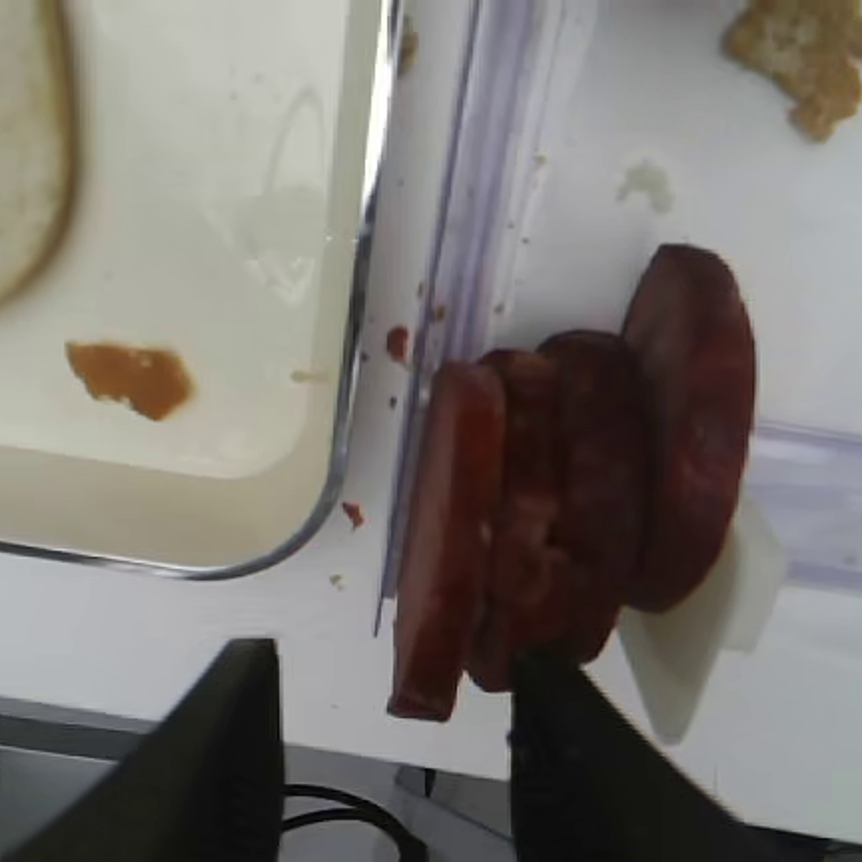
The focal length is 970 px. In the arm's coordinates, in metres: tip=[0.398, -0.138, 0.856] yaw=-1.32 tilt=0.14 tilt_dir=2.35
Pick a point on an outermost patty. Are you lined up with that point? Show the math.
Outermost patty: at (441, 531)
Spot straight below the gripper: (416, 608)
Offset right in the image ≈ 0.003 m
Offset up in the image ≈ 0.012 m
Image right, in the arm's axes = (cos(yaw), sin(yaw)) = (cos(-1.32), sin(-1.32)) = (0.248, -0.969)
Image up, in the arm's axes = (-sin(yaw), cos(yaw)) = (0.969, 0.248)
Move = offset right × image right + offset up × image up = 0.003 × (0.248, -0.969) + 0.012 × (0.969, 0.248) = (0.012, 0.000) m
New position = tip + move = (0.398, -0.138) + (0.012, 0.000) = (0.410, -0.138) m
Distance to move = √(0.012² + 0.000²) = 0.012 m
Lined up (within 0.02 m)? 0.012 < 0.02, so yes
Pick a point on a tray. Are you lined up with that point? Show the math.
Tray: at (256, 260)
Spot straight below the gripper: (416, 608)
Offset right in the image ≈ -0.038 m
Offset up in the image ≈ 0.032 m
Image right, in the arm's axes = (cos(yaw), sin(yaw)) = (cos(-1.32), sin(-1.32)) = (0.248, -0.969)
Image up, in the arm's axes = (-sin(yaw), cos(yaw)) = (0.969, 0.248)
Move = offset right × image right + offset up × image up = -0.038 × (0.248, -0.969) + 0.032 × (0.969, 0.248) = (0.022, 0.045) m
New position = tip + move = (0.398, -0.138) + (0.022, 0.045) = (0.420, -0.093) m
Distance to move = √(0.022² + 0.045²) = 0.050 m
Lined up (within 0.02 m)? 0.050 ≥ 0.02, so no
